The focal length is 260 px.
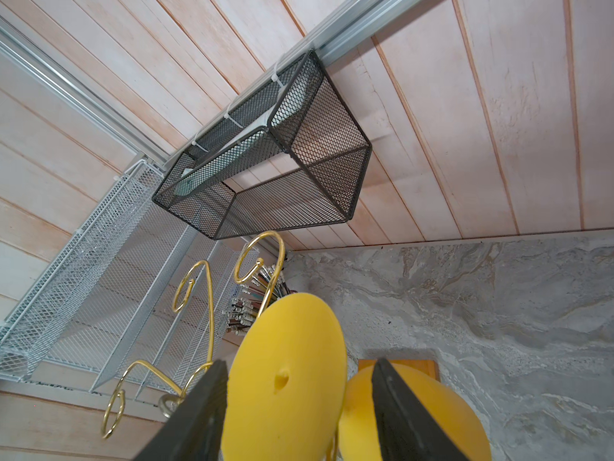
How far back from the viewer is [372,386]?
0.096m

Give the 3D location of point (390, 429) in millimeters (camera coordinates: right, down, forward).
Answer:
(25, 57, 80)

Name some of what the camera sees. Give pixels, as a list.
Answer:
- glass (287, 379)

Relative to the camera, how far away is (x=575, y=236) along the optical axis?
35.8 cm

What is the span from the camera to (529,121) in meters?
0.292

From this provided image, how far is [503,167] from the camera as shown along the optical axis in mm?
345

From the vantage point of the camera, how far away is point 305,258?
2.303ft

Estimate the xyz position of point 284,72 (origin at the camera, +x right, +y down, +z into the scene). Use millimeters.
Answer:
(-26, -165, 284)

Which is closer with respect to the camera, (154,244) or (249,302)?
(249,302)

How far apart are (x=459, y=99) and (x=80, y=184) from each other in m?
0.641

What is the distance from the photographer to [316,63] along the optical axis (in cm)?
26.1

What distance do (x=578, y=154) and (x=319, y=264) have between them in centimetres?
47.8

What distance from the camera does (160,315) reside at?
536 mm

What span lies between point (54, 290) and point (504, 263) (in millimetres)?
680

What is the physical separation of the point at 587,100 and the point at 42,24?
0.736 m

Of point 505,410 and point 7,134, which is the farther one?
point 7,134

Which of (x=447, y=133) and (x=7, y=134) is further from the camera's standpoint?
(x=7, y=134)

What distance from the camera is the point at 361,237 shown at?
597mm
